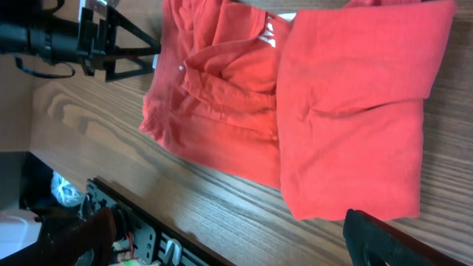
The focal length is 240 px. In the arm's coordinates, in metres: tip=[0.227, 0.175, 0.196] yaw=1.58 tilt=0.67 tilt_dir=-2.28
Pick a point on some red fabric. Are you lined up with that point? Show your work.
Red fabric: at (349, 60)
Going straight down, the gripper lands at: (322, 165)
Gap right in the picture ~ 0.026 m
Gap up in the picture ~ 0.102 m
Picture right, in the arm's axes = (cos(yaw), sin(yaw)) = (cos(1.58), sin(1.58)) = (-0.009, 1.000)
Picture up, in the arm's axes = (-sin(yaw), cos(yaw)) = (-1.000, -0.009)
Move = gap right * picture right + gap up * picture up = 0.026 * (-0.009, 1.000) + 0.102 * (-1.000, -0.009) = (-0.102, 0.025) m
Target = tip + move = (0.227, 0.175) + (-0.102, 0.025) = (0.125, 0.200) m
Distance to move = sqrt((-0.102)**2 + 0.025**2) = 0.105 m
Lined up (within 0.02 m)? 0.105 >= 0.02, so no
